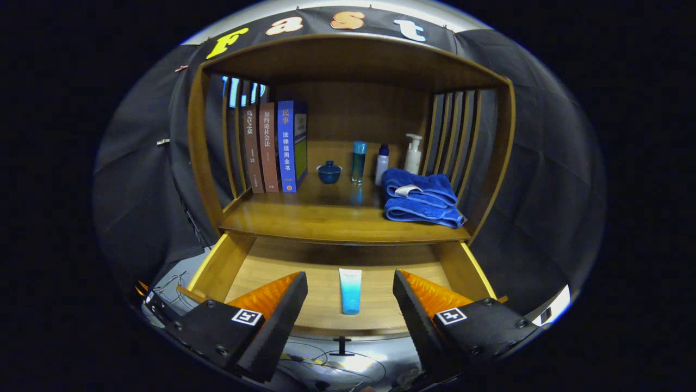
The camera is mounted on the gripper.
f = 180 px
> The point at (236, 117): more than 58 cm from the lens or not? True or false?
false
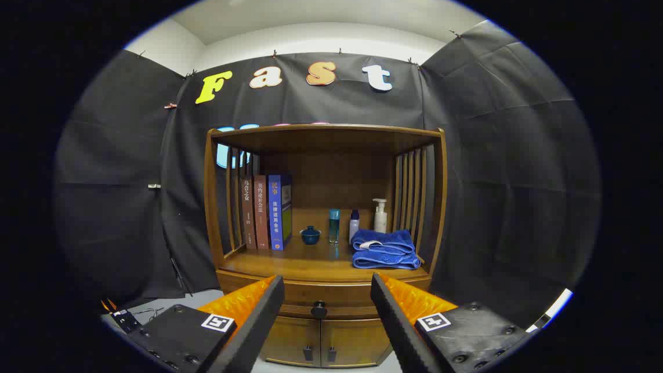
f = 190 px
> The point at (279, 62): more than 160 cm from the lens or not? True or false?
false
